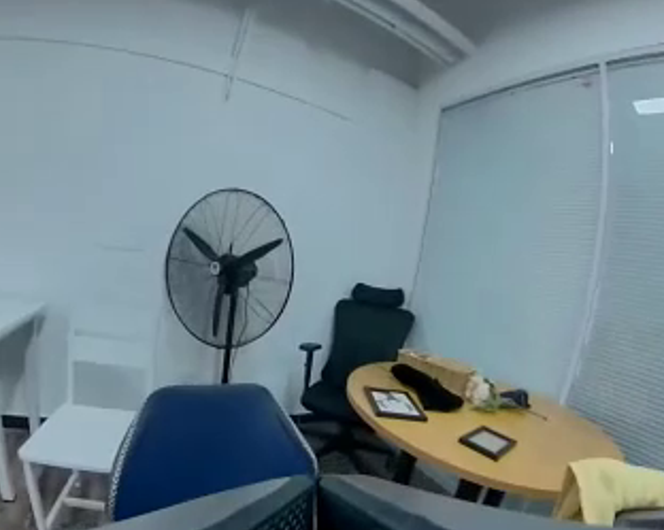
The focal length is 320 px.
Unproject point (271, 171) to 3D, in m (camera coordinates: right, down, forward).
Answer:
(-0.350, -0.558, 1.868)

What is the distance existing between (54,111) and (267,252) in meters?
1.346

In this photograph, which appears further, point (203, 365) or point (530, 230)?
point (203, 365)

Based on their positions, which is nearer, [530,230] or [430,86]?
[530,230]

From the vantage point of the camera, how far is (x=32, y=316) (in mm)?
1051

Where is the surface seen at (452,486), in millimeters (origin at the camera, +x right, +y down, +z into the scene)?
(705, 1221, 1491)

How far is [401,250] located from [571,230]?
1101 millimetres

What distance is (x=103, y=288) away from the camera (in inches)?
56.39

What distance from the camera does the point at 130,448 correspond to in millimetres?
445

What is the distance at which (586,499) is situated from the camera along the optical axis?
16.2 centimetres

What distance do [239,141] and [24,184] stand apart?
1159 mm

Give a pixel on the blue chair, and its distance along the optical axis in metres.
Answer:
(194, 443), 0.525 metres

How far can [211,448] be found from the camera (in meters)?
0.542

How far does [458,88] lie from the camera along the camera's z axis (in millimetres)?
2028

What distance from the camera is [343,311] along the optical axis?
2087 mm

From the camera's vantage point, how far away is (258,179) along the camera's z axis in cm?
183.3

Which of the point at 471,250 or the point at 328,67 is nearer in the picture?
the point at 471,250

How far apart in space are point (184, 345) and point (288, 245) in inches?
35.03
